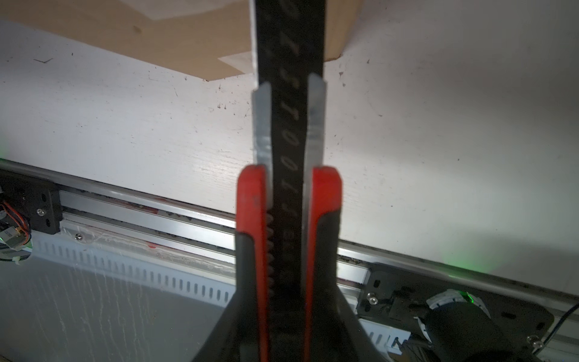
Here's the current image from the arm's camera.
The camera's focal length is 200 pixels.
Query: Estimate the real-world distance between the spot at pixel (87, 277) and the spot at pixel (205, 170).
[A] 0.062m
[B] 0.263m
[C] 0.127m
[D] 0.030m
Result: B
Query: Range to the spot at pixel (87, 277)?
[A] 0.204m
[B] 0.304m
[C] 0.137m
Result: B
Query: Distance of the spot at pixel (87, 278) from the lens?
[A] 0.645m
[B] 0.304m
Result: B
